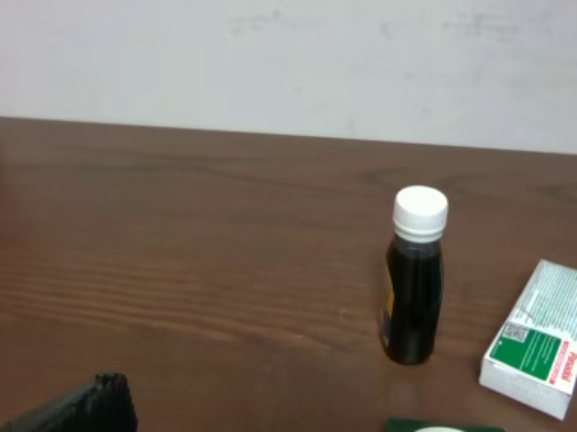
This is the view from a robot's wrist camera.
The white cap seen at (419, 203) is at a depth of 26.7 cm.
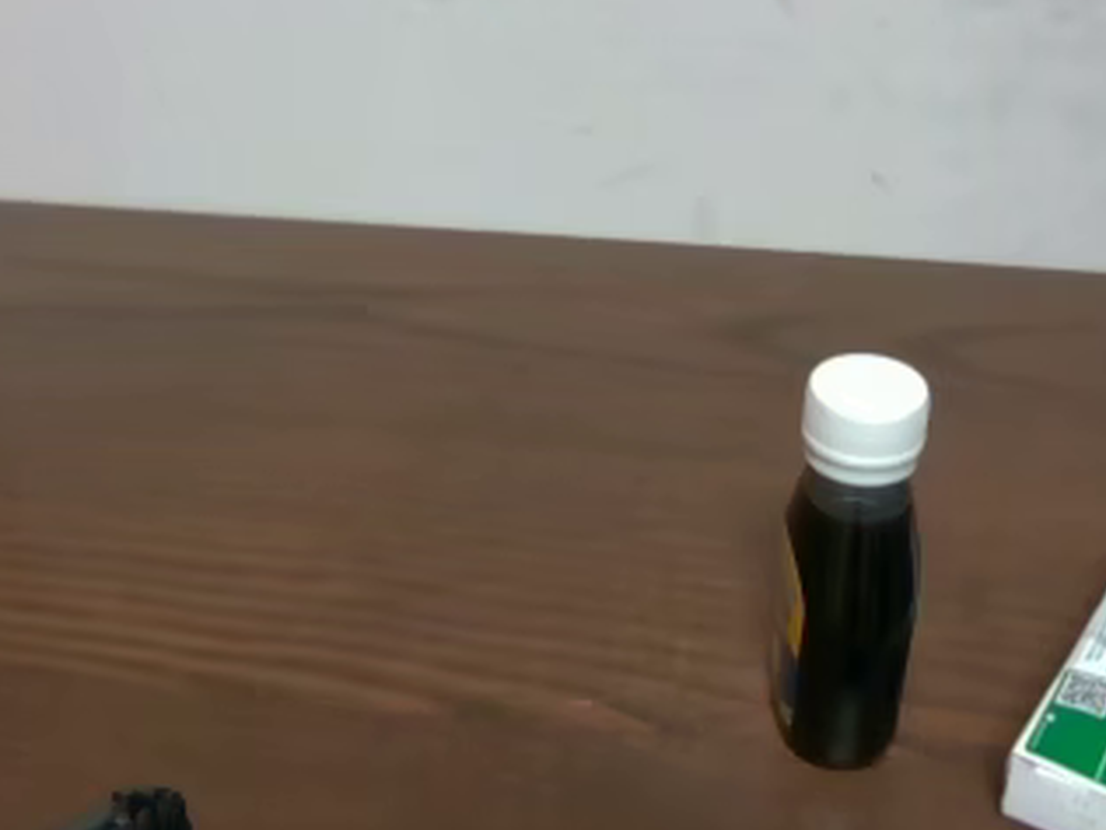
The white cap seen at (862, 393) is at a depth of 26.7 cm.
